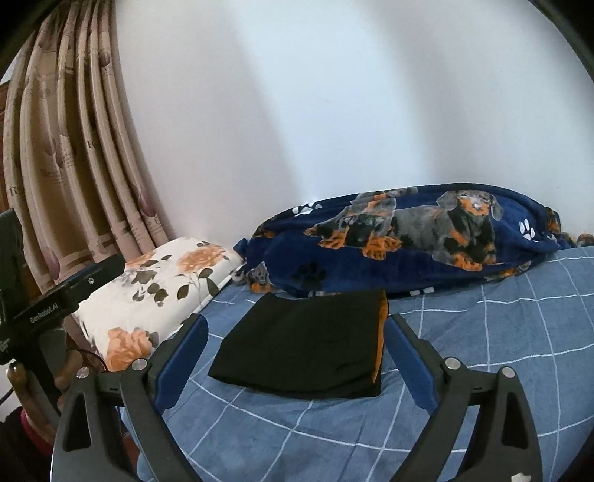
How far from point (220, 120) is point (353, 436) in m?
0.831

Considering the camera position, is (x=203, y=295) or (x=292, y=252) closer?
(x=292, y=252)

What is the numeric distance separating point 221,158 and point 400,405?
790 mm

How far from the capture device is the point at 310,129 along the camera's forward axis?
52.9cm

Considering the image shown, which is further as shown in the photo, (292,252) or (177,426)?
(292,252)

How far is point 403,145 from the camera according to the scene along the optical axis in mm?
450

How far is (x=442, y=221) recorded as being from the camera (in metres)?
0.361

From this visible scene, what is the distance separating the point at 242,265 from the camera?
772 mm

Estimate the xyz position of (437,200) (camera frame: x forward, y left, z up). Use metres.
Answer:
(0.411, -0.301, 0.109)

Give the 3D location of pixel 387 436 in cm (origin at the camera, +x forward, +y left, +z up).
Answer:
(19.2, -11.1, -22.4)

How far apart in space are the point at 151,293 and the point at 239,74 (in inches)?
28.26

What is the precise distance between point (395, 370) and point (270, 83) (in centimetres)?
70.2

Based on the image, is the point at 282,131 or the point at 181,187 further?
the point at 181,187

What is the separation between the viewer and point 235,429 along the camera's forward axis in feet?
0.853

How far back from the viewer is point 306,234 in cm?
54.6

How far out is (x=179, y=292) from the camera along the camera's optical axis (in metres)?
0.618

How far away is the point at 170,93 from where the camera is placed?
628mm
